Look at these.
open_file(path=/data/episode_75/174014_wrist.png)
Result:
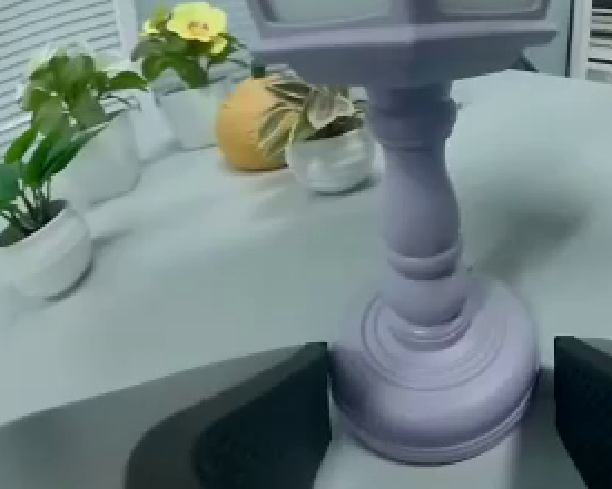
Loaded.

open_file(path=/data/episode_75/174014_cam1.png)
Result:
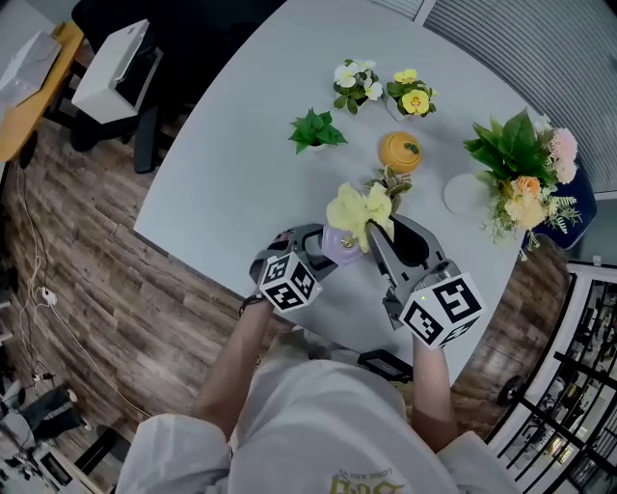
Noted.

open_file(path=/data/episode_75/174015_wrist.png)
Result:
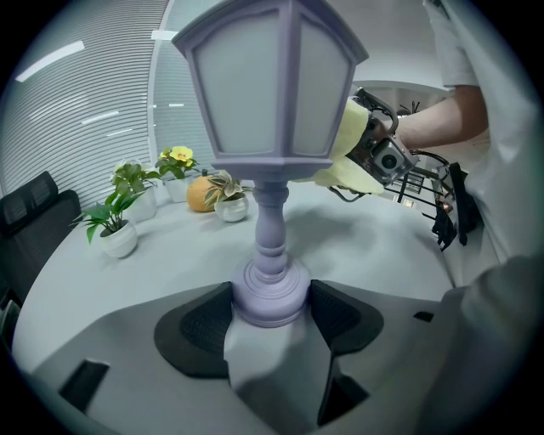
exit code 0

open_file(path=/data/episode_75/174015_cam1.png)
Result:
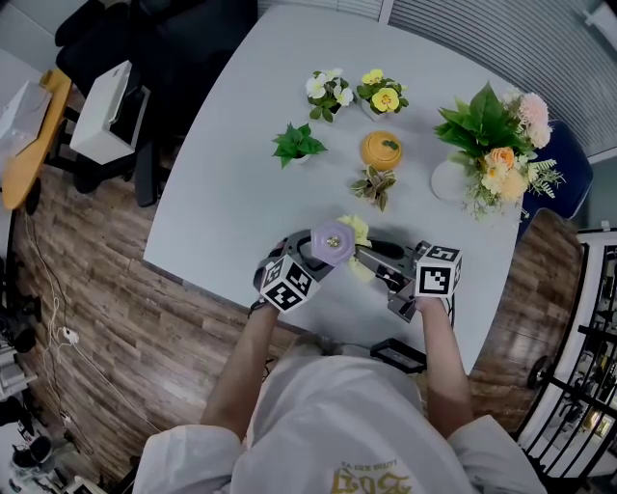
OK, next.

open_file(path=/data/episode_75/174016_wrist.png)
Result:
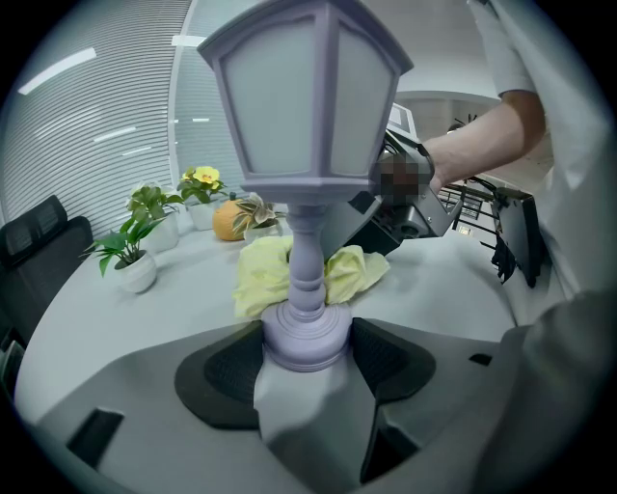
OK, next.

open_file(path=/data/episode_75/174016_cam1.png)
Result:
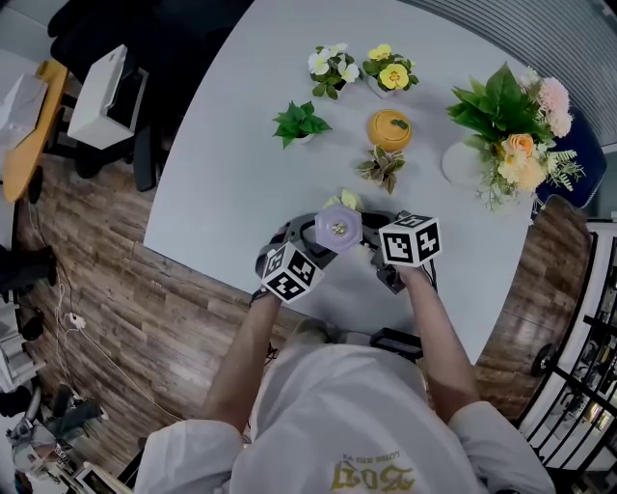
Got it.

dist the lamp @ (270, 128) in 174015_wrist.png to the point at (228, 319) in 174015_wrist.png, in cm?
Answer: 12 cm
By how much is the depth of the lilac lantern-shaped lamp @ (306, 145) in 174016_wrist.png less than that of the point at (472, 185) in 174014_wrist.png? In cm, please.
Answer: 17 cm
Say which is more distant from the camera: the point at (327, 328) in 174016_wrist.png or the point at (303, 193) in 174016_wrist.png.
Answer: The point at (327, 328) in 174016_wrist.png
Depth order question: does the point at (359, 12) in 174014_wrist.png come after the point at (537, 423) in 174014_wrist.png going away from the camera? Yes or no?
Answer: No
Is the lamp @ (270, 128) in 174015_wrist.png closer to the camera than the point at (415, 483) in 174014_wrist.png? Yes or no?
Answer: Yes
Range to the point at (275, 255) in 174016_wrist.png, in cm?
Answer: 12 cm
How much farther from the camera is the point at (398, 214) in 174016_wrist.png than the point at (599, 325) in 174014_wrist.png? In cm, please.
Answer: 3 cm
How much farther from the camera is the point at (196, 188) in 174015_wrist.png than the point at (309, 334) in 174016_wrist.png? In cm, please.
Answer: 16 cm
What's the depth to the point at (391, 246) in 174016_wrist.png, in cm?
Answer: 15 cm
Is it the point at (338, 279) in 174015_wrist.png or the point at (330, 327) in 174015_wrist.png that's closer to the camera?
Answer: The point at (330, 327) in 174015_wrist.png
